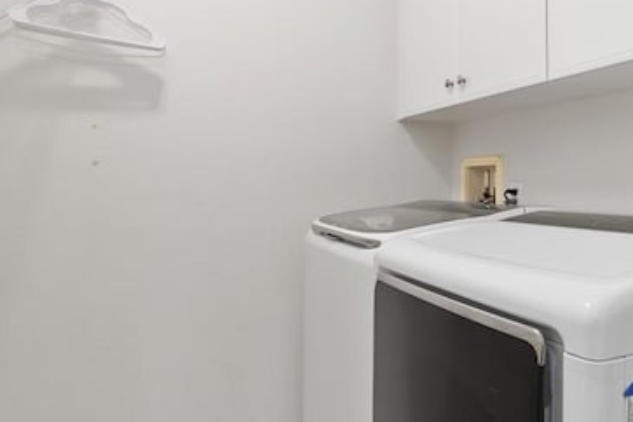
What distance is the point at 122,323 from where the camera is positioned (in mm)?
1698

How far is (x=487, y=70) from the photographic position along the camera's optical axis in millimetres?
1366

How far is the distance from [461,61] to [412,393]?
1.09 m

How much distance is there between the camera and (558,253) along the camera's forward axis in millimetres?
740

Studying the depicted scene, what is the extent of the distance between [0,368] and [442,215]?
1444 mm

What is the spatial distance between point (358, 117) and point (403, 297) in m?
1.10

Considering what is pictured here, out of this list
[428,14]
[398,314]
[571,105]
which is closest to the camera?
[398,314]

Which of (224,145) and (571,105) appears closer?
(571,105)

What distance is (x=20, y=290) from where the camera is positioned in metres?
1.60

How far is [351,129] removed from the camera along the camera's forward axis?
190cm

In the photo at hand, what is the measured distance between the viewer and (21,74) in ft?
5.17

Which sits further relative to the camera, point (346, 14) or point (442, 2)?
point (346, 14)

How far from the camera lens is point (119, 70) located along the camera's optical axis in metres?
1.65

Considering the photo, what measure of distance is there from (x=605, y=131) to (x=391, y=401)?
105 centimetres

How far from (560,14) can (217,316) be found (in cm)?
151

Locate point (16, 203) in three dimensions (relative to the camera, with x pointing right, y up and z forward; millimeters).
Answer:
(-911, 30, 1588)

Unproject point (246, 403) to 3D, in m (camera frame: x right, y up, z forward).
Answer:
(-0.25, -0.73, 1.83)

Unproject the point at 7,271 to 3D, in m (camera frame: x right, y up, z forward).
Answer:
(-0.93, -0.18, 1.59)

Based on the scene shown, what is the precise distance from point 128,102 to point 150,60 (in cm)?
17

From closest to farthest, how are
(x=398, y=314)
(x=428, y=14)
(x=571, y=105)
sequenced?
(x=398, y=314)
(x=571, y=105)
(x=428, y=14)

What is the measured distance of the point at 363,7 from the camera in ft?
6.22

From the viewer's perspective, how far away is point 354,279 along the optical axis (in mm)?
1200

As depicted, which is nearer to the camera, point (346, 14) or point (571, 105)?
point (571, 105)
